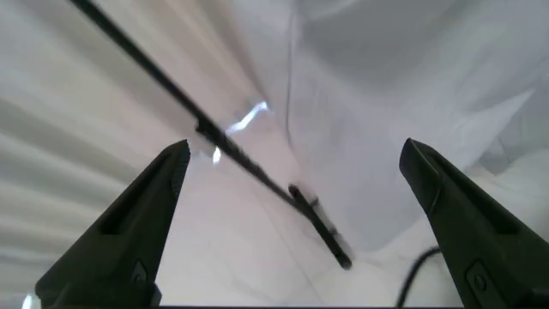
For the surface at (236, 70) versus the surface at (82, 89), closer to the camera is the surface at (82, 89).
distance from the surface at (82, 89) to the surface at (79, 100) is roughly 5.5 centimetres
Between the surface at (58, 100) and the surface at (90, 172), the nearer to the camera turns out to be the surface at (58, 100).
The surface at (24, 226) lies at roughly 122.0 centimetres from the camera.
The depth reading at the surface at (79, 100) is 107.3 centimetres.
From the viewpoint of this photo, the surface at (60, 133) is 112.0 centimetres away.
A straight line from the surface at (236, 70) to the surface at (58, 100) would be 72.0 centimetres long.
